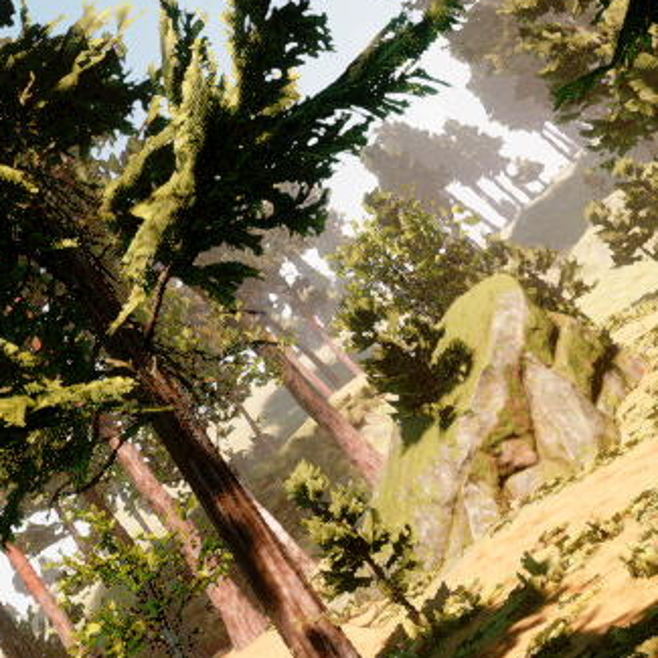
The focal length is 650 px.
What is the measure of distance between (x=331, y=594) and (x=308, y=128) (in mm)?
10608

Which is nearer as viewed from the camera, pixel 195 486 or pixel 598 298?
pixel 195 486

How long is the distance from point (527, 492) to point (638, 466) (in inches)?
163

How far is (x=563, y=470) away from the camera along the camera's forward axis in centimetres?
1675

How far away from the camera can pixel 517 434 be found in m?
17.4

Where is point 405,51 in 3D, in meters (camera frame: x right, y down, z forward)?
(0.50, -1.89, 4.31)

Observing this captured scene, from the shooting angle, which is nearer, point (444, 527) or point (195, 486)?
point (195, 486)

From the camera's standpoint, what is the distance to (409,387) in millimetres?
20357

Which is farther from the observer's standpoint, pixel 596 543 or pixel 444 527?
pixel 444 527

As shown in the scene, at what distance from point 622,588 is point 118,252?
5956mm

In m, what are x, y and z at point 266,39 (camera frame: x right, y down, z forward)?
(-0.43, -1.99, 4.20)

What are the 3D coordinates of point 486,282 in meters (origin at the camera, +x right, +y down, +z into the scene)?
(4.79, -1.70, 21.99)

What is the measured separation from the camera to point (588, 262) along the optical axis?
62.0 metres

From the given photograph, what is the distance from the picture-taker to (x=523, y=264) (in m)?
42.2

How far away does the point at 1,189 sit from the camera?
231 inches

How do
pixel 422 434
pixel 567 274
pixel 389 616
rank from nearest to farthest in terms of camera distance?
pixel 389 616
pixel 422 434
pixel 567 274

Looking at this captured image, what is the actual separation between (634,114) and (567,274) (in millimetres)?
17384

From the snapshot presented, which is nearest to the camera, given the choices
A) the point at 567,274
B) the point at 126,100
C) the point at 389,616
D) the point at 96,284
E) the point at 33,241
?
the point at 33,241

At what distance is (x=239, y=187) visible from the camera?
481cm

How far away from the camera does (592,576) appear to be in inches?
342

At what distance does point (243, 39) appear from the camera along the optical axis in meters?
3.94

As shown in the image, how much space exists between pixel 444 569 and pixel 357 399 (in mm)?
40926

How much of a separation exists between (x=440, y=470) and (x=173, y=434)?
1350cm
